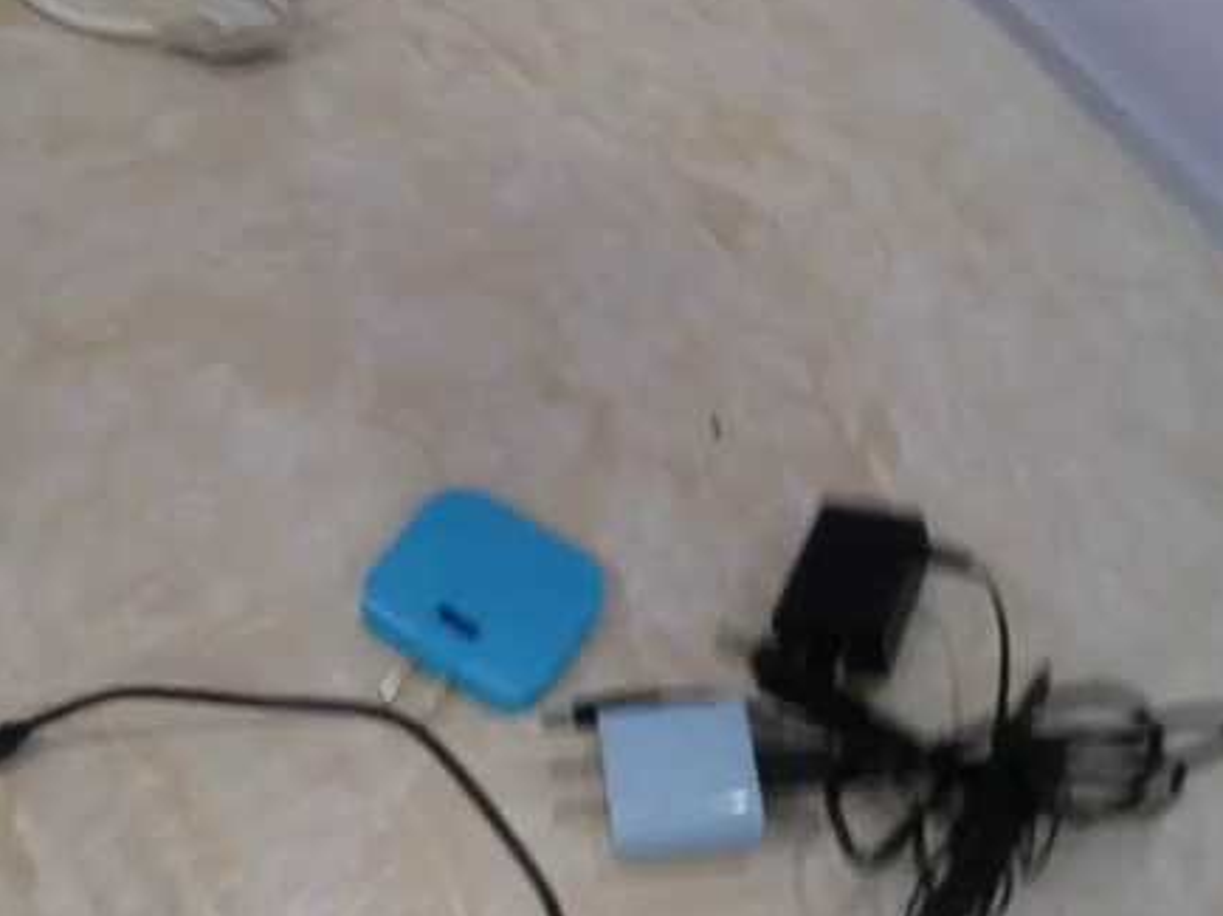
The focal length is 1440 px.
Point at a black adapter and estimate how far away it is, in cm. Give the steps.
Pixel: (843, 610)
Opposite edges: (792, 567), (912, 610)
Size in the image = √((912 − 792)² + (610 − 567)²) = 127 px
Real size ≈ 3.8 cm
Distance from the camera = focal length × real size ÷ size in the image = 1440 × 3.8 ÷ 127 = 43.1 cm
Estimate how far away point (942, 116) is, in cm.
58.5
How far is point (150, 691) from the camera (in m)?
0.42
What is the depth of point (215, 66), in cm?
56.8
